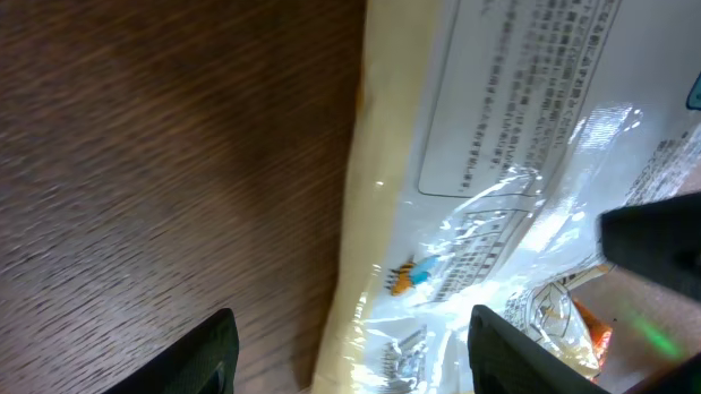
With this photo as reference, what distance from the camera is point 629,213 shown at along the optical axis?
8.6 cm

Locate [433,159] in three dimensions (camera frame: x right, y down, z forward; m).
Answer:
(0.018, -0.008, 0.080)

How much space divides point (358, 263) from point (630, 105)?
7.7 cm

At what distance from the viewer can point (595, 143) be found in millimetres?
89

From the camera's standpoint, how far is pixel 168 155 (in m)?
0.091

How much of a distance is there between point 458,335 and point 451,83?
0.092 m

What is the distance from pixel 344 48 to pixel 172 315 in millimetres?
95

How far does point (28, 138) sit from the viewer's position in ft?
0.262

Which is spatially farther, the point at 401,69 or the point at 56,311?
the point at 56,311

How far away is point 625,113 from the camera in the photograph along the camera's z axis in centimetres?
8.7

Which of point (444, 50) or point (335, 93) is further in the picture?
point (335, 93)

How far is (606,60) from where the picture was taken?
0.077 meters

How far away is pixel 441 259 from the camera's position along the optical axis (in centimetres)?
9.8

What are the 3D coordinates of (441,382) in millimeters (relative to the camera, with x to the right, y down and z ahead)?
(33, 68, 134)

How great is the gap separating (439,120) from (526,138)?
0.022m

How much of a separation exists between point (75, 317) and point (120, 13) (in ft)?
0.273

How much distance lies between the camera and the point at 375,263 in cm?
9.4

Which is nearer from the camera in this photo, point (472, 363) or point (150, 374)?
point (150, 374)

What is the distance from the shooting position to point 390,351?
11.6 centimetres

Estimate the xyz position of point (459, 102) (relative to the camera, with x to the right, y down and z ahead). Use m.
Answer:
(0.022, -0.019, 0.075)

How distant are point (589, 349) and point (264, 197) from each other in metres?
0.160
